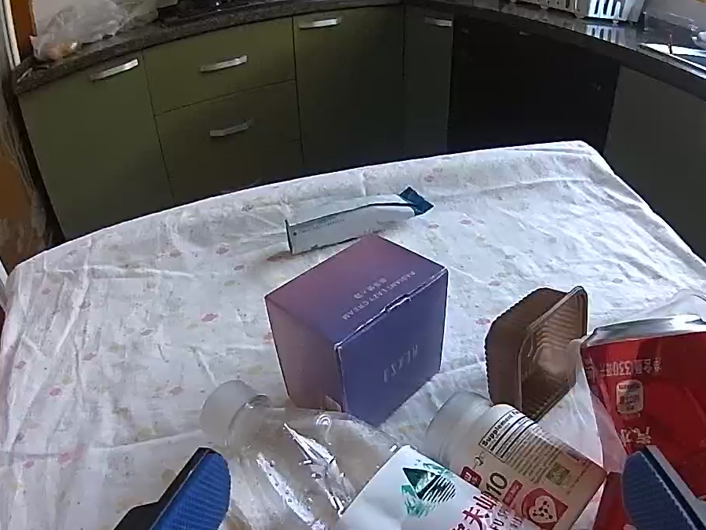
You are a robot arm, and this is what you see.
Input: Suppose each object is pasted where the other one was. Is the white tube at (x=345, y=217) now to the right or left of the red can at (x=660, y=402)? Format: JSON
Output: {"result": "right"}
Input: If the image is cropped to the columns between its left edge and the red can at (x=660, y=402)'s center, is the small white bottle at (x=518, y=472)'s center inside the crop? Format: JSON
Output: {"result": "yes"}
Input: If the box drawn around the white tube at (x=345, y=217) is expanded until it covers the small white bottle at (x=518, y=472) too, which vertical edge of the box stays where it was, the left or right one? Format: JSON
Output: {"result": "left"}
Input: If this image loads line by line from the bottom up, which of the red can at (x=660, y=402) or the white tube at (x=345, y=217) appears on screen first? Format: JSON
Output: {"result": "the red can"}
